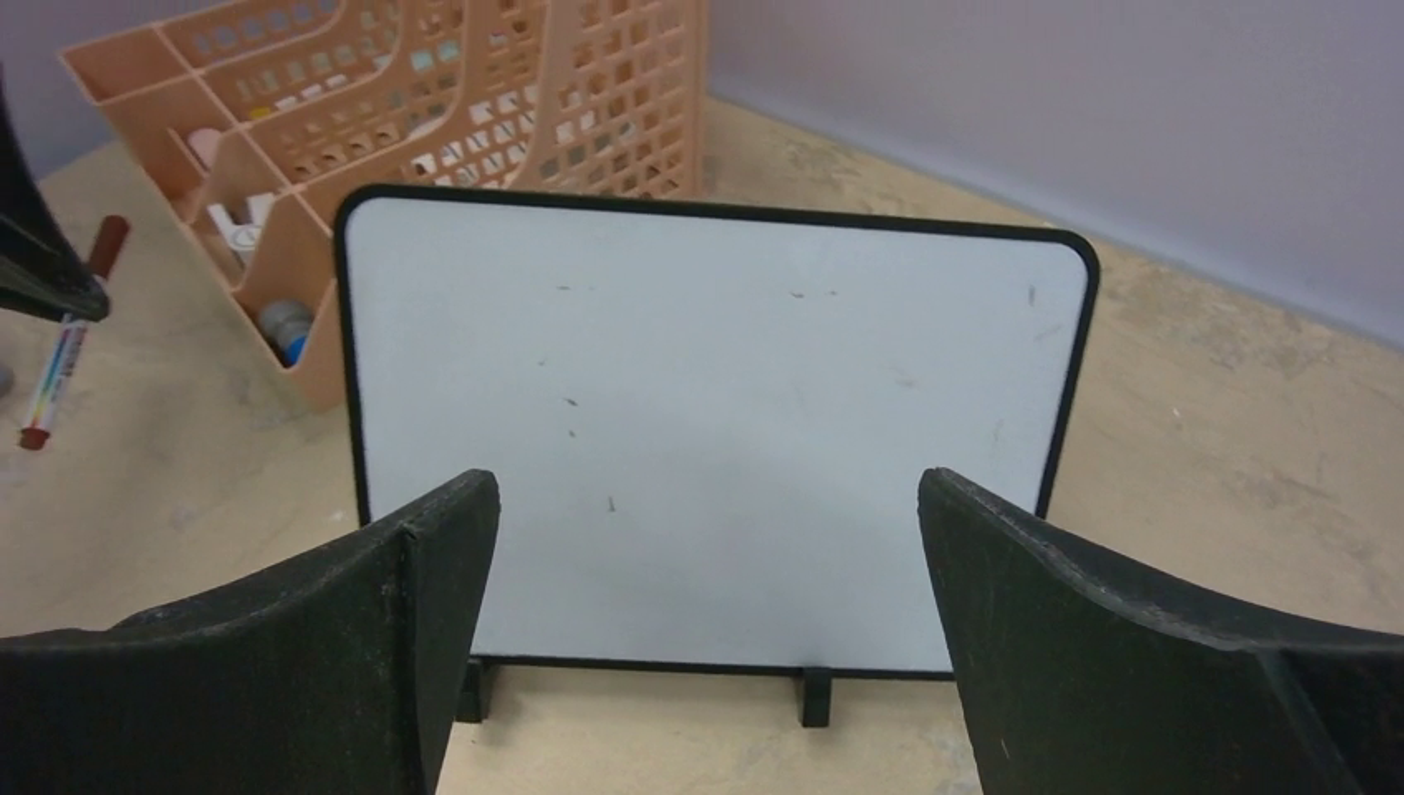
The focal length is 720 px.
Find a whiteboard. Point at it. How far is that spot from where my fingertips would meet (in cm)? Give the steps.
Where the fingertips would meet: at (707, 483), depth ≈ 15.0 cm
Whiteboard: at (709, 371), depth ≈ 29.0 cm
Forward = object depth − fingertip depth = 29.0 − 15.0 = 14.0 cm
Right of the fingertips ≈ -0.1 cm
Down from the fingertips ≈ -3.0 cm
Distance = √(forward² + right² + down²) = √(14.0² + (-0.1)² + (-3.0)²) = 14.3 cm
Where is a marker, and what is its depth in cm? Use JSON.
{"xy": [115, 227], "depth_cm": 51.8}
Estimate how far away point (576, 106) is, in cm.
42.9
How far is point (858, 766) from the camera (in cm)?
34.0
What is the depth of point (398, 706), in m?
0.101
